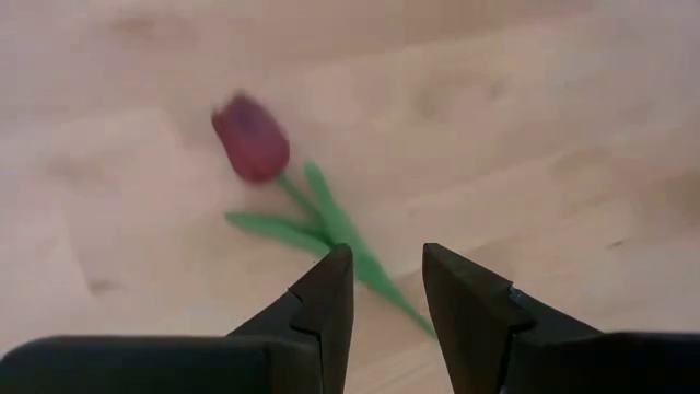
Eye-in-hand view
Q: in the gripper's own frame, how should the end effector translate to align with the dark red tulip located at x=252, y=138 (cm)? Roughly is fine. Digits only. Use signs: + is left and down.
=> 6, -2
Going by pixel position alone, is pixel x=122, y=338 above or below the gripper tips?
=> below
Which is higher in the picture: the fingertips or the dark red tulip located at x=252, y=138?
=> the dark red tulip located at x=252, y=138
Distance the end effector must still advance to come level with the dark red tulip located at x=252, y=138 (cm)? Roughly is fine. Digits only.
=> 8
